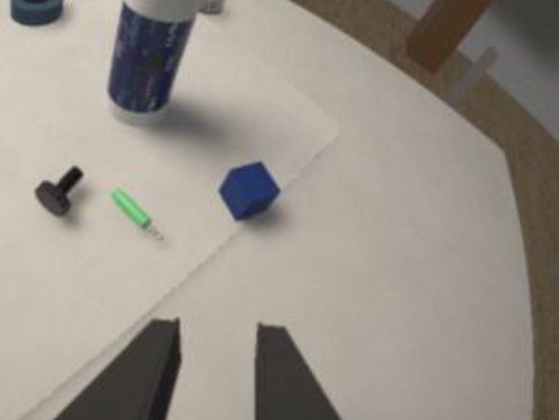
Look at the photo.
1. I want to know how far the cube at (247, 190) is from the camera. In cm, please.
24.3cm
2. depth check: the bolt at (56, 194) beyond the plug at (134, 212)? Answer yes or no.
No
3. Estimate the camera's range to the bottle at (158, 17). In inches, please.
7.4in
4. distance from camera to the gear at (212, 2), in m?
0.383m
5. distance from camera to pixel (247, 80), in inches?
13.9in
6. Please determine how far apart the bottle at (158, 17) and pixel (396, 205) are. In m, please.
0.272m
